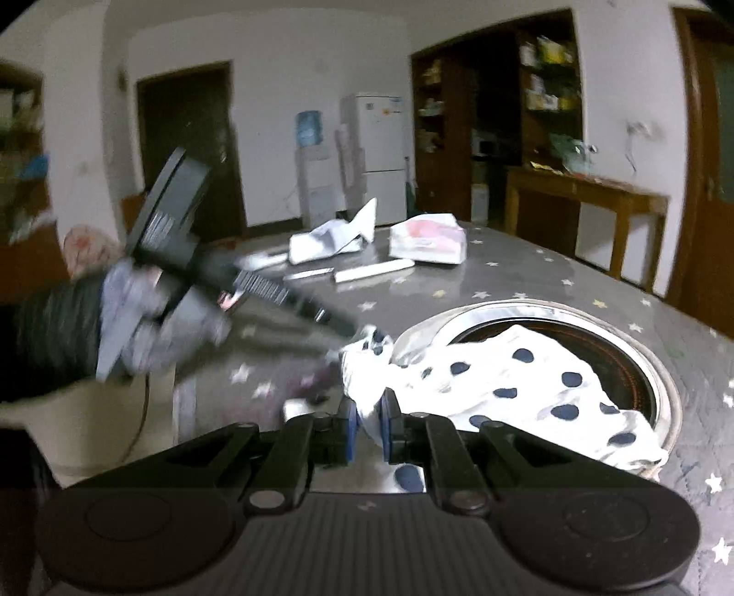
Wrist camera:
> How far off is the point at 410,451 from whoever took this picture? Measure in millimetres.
96
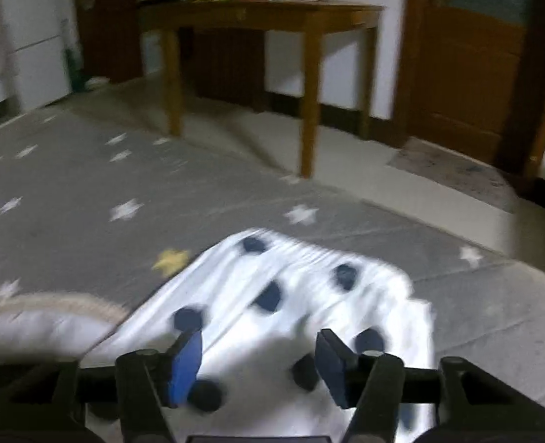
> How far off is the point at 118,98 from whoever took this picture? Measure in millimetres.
2606
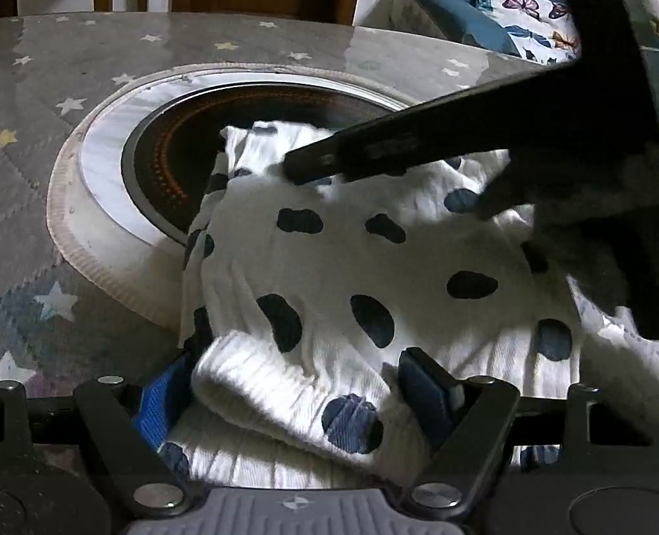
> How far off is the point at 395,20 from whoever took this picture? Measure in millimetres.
1910
